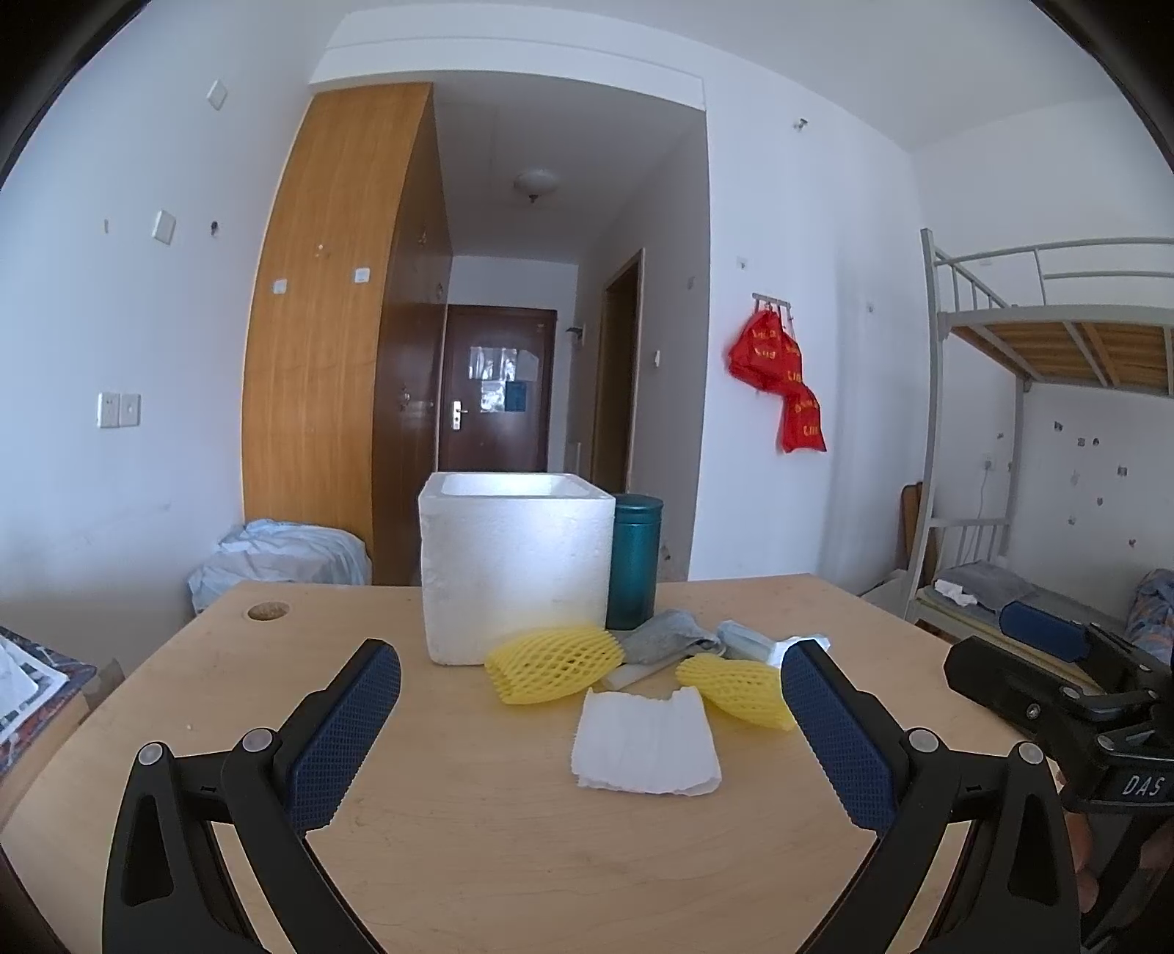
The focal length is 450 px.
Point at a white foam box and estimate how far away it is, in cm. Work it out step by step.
Position in the image: (515, 551)
Edges: (421, 568), (609, 568)
Span in the image = 609 - 421 = 188 px
True span ≈ 17.2 cm
Distance from the camera = focal length * true span / span in the image = 450 * 17.2 / 188 = 41.2 cm
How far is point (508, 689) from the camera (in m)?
0.337
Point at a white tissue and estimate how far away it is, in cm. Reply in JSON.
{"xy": [633, 743], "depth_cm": 30.2}
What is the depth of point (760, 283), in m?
1.687
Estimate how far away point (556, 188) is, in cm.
244.6
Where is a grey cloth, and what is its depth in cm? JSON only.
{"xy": [670, 634], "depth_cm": 43.3}
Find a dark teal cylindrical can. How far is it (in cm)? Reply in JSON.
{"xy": [637, 514], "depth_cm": 48.9}
